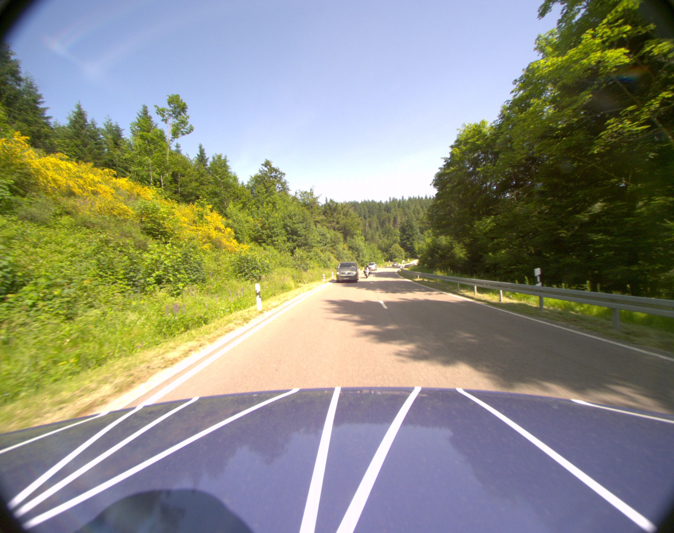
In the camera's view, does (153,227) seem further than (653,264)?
Yes

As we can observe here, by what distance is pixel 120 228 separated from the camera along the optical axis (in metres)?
12.6

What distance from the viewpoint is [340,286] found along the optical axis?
62.0 ft

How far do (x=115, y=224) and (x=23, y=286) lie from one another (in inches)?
317

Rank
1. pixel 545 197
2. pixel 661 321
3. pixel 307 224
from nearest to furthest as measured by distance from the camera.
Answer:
pixel 661 321 → pixel 545 197 → pixel 307 224

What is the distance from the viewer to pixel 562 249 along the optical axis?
39.5 ft

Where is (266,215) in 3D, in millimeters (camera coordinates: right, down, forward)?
(-10004, -7403, 32965)

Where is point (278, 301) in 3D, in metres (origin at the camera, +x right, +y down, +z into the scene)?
(-2.75, 1.49, 10.90)

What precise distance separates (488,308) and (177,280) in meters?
13.4

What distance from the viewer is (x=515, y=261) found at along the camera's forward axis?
1599cm

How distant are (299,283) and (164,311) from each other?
1542 cm

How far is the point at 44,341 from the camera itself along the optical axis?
193 inches

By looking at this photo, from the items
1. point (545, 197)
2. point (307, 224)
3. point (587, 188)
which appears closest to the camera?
point (587, 188)

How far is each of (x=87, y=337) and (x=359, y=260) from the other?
206 feet

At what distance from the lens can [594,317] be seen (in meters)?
7.47

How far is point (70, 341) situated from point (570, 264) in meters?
17.2

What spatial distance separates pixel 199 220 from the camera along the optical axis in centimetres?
2373

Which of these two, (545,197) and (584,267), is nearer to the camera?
(584,267)

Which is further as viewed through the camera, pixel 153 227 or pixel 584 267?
pixel 153 227

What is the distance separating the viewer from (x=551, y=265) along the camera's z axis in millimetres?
12203

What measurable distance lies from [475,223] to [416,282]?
10.9 meters

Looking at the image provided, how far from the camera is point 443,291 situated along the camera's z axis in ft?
46.2

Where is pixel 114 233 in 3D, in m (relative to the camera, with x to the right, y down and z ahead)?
(-11.49, -1.81, 12.15)
